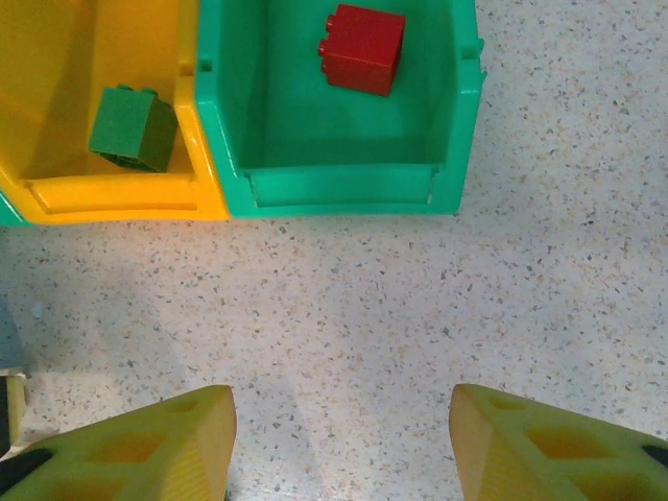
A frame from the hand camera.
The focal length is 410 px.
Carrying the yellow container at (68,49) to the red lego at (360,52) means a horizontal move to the right in the frame.
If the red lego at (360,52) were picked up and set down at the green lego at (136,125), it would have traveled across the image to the left.
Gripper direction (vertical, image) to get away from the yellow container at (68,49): down.
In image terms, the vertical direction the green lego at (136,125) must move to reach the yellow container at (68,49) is up.
